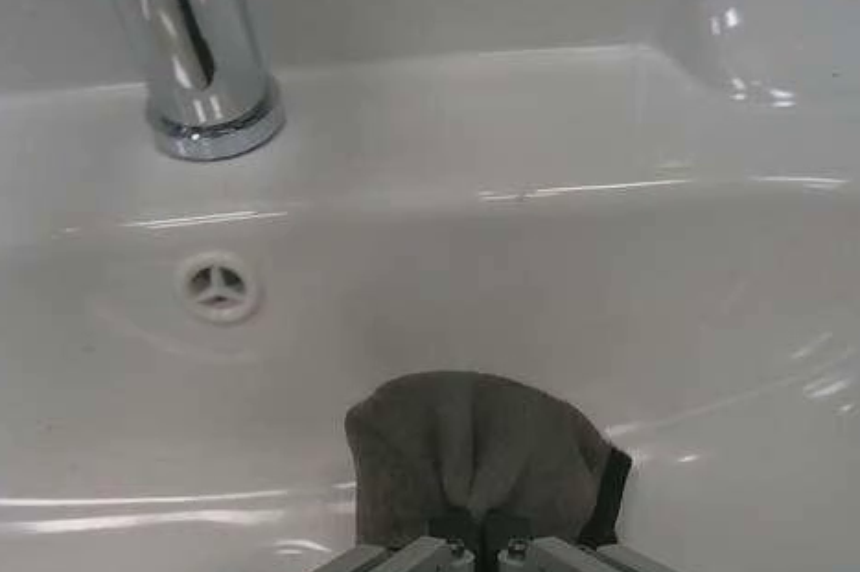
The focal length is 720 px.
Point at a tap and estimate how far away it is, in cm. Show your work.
Pixel: (214, 102)
Endpoints: (134, 46), (247, 9)
Span in pixels = √((247 - 134)² + (46 - 9)²) = 119 px
Real span ≈ 4.1 cm
Distance = focal length · real span / span in pixels = 720 · 4.1 / 119 = 24.8 cm
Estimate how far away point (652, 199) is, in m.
0.240
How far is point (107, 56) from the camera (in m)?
0.262
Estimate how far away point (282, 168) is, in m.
0.243
